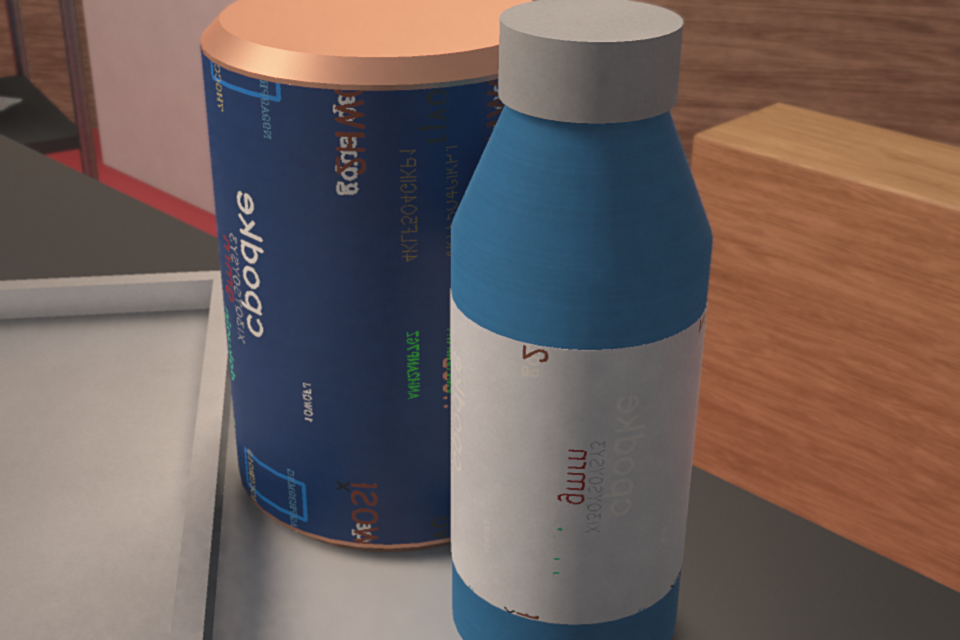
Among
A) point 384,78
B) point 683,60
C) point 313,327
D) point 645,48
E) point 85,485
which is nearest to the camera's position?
point 645,48

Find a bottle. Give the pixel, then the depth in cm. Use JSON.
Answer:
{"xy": [577, 333], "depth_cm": 21.3}

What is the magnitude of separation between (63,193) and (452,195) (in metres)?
0.273

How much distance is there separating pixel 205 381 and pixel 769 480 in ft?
4.937

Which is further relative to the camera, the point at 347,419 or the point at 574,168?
the point at 347,419

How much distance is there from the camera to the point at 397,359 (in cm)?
25.8

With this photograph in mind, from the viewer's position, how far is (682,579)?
0.907ft

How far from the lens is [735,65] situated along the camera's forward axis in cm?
277.2

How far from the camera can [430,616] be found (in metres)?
0.265

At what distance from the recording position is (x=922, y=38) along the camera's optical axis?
8.717 feet

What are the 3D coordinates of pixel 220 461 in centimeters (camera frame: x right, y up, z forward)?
(-6.0, -3.3, 29.9)

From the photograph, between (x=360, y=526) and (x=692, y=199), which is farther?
(x=360, y=526)

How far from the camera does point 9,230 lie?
0.443 m

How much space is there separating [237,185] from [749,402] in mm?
1533

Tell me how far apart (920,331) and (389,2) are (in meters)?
1.349

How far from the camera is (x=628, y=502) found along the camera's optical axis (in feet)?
0.755

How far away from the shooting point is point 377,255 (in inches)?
9.74

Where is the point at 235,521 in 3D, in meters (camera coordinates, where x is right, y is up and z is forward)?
(-0.055, -0.046, 0.294)
